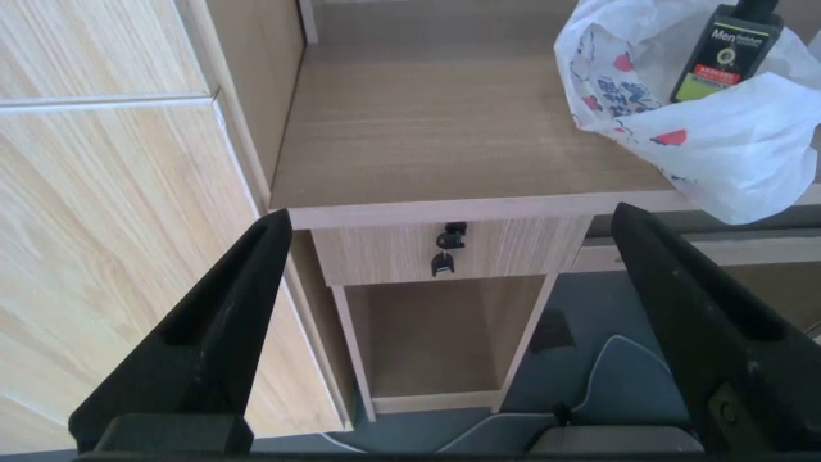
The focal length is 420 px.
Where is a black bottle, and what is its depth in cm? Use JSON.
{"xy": [742, 31], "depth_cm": 41.8}
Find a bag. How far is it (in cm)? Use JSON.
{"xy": [725, 141], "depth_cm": 34.0}
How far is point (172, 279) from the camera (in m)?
0.450
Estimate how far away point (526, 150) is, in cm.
43.8
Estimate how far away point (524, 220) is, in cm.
43.8
